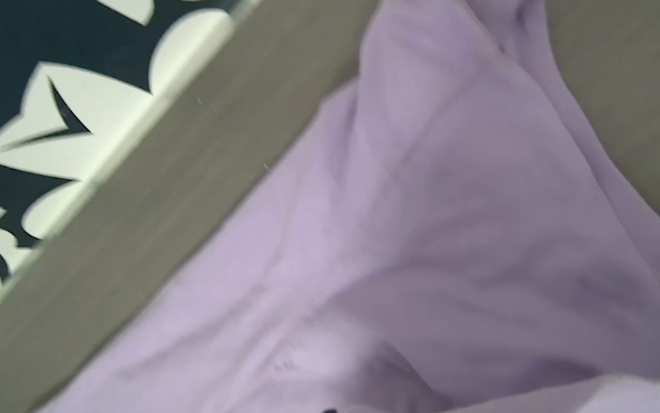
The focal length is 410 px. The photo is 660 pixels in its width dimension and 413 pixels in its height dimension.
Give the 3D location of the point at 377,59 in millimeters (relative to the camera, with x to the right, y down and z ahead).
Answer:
(28, -80, 238)

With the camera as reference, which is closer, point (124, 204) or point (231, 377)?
point (231, 377)

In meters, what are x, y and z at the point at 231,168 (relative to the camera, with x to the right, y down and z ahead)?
(-0.072, -0.026, 0.318)

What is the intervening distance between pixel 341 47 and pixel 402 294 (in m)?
0.16

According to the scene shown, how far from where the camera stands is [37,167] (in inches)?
15.50

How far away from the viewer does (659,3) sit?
185 mm

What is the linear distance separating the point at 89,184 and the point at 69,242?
0.180 feet

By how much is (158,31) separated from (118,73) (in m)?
0.05

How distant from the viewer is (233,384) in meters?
0.31

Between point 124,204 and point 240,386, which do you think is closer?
point 240,386

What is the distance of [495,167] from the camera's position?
0.22 metres

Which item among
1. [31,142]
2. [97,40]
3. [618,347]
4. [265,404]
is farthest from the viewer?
[31,142]

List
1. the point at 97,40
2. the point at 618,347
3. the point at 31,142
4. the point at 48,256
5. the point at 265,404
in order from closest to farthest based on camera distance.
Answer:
the point at 618,347, the point at 265,404, the point at 97,40, the point at 31,142, the point at 48,256

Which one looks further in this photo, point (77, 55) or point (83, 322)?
point (83, 322)

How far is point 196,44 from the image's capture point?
357 mm

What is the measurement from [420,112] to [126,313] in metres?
0.30

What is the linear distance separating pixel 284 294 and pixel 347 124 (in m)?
0.12

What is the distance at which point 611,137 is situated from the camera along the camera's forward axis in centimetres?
19.3

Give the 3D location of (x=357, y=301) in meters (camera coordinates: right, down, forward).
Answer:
(0.018, 0.057, 0.260)

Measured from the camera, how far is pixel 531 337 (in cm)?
20.7

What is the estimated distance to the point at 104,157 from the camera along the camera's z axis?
41.4 cm

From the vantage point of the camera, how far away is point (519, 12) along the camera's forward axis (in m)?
0.22

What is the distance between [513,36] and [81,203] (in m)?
0.39
